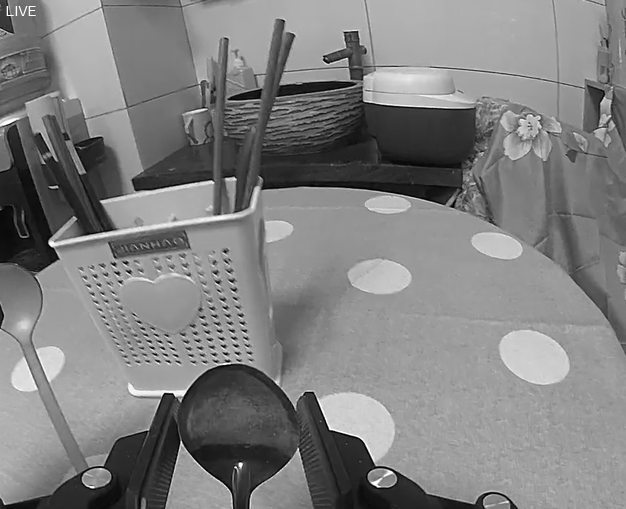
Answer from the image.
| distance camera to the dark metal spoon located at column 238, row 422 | 11 cm |
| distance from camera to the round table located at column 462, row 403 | 27 cm |
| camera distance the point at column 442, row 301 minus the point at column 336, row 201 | -24 cm |
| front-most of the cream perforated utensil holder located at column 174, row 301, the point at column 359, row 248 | the cream perforated utensil holder located at column 174, row 301 |
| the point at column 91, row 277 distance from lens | 23 cm |
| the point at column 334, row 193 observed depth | 66 cm |
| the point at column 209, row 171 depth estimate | 89 cm |
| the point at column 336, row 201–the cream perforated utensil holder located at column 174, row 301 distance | 42 cm |
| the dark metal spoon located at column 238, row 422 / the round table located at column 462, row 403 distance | 23 cm |
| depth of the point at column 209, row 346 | 27 cm |
